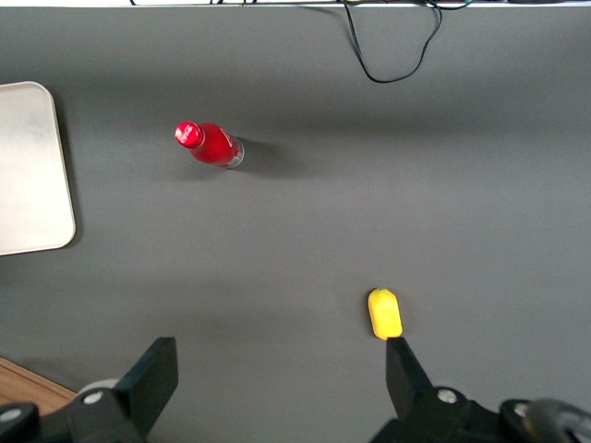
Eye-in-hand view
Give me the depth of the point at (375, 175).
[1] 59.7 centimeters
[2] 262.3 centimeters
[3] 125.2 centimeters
[1] 59.7 centimeters
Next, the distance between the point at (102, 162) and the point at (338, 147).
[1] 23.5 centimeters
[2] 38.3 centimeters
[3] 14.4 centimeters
[2] 38.3 centimeters
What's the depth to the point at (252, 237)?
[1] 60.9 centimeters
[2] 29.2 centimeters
[1] 60.9 centimeters
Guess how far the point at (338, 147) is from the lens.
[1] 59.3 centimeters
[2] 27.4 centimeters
[1] 59.3 centimeters
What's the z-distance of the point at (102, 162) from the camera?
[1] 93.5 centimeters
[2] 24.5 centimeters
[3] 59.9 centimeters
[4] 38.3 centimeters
[3] 59.9 centimeters
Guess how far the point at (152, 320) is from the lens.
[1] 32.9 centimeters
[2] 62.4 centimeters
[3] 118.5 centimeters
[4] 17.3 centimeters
[2] 62.4 centimeters
